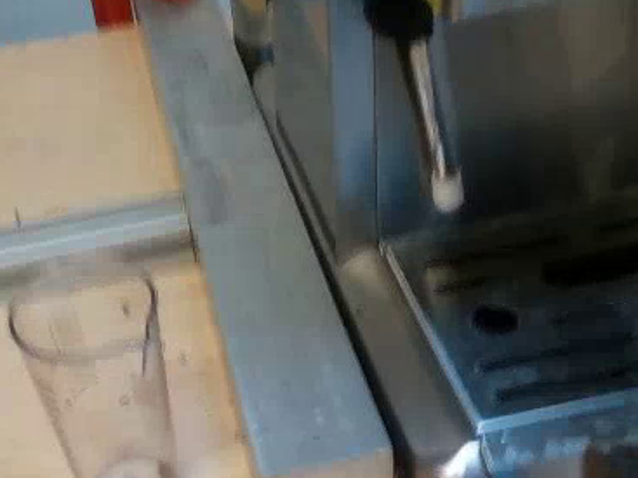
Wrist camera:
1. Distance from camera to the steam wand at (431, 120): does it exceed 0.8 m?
No
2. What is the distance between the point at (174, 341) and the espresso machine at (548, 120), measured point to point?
Around 0.196 m.
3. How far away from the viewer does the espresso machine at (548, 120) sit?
0.447 m or so.
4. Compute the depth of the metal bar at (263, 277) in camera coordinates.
Its depth is about 0.457 m.
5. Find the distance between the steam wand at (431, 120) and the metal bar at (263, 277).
About 0.099 m apart.
